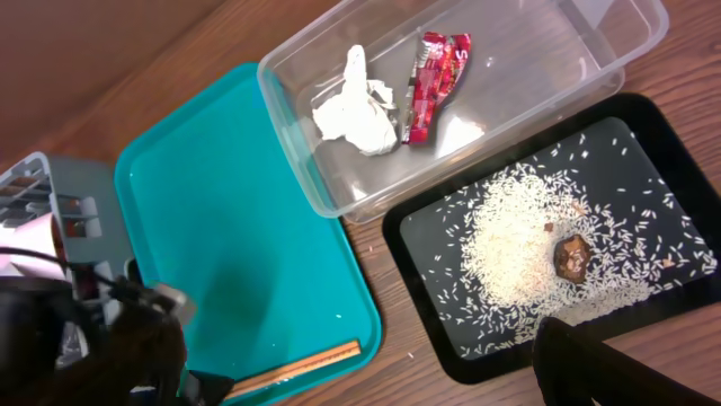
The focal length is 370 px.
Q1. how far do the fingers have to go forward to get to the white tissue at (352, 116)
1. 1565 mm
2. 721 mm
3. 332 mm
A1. 3

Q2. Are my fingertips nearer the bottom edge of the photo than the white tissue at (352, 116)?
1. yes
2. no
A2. 1

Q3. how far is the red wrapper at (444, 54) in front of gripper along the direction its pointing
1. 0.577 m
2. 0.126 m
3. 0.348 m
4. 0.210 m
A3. 3

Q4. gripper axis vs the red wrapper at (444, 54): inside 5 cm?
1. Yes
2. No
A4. 2

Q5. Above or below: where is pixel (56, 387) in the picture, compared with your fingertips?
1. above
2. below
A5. 2

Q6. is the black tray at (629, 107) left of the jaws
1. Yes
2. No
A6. 2

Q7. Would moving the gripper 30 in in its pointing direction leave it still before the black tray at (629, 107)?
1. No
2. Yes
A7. 1

